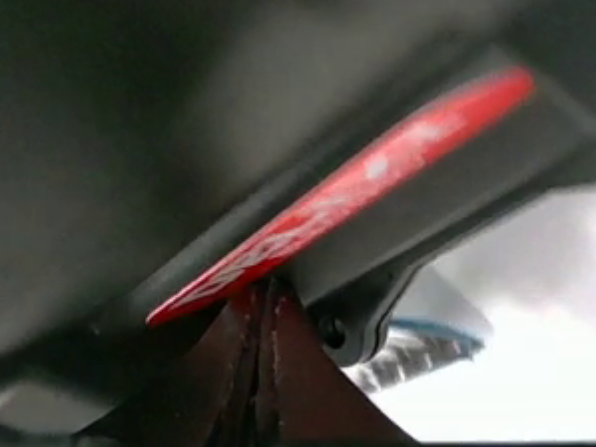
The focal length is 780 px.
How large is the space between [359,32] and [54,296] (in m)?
0.054

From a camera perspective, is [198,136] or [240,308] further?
[240,308]

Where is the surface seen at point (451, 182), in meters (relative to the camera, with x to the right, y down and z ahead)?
(0.024, -0.006, 0.123)

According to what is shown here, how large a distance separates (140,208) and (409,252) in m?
0.063

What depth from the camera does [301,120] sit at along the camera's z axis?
91 millimetres

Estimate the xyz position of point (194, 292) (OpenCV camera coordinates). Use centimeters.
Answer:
(-1.6, 1.1, 12.3)

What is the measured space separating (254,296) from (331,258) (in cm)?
1.5

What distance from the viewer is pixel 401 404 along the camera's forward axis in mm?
295

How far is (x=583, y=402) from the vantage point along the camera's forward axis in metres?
0.247

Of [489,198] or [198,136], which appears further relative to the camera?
[489,198]

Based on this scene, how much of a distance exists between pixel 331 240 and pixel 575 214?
125 mm

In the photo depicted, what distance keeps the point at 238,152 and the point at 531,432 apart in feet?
0.675

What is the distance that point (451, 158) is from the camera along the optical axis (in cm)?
11.8

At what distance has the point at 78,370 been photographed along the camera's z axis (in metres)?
0.120

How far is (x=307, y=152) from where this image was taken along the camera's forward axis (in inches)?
3.85

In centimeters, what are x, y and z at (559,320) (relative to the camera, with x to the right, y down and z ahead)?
(8.2, 3.0, 24.5)

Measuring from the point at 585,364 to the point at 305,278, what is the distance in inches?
5.44

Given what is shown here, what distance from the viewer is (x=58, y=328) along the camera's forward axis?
0.368 ft

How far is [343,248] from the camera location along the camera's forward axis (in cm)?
13.6

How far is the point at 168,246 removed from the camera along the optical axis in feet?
0.348
